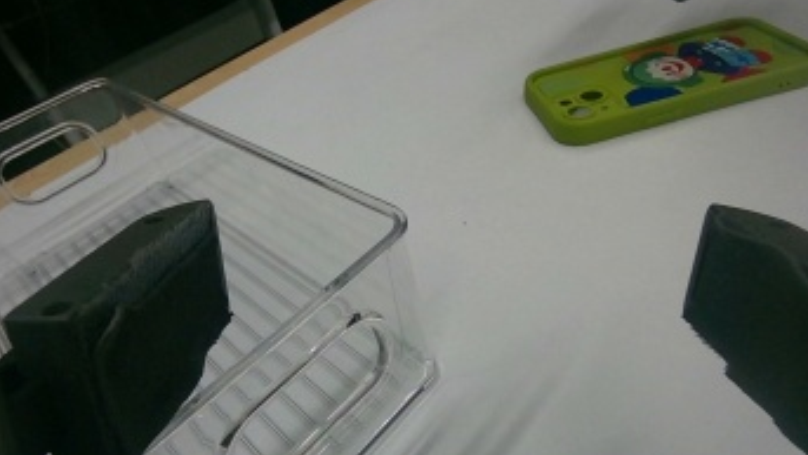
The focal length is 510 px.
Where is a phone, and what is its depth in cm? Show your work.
Position in the image: (623, 90)
Opposite edges: (536, 113), (807, 42)
Size in the image = sqrt((807 - 536)^2 + (113 - 42)^2) = 280 px
Physical size ≈ 15.9 cm
Depth = focal length * physical size / size in the image = 510 * 15.9 / 280 = 29.0 cm
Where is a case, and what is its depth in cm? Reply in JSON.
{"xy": [95, 144], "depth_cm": 30.4}
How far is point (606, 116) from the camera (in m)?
0.275
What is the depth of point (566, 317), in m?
0.198
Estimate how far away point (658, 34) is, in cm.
35.8
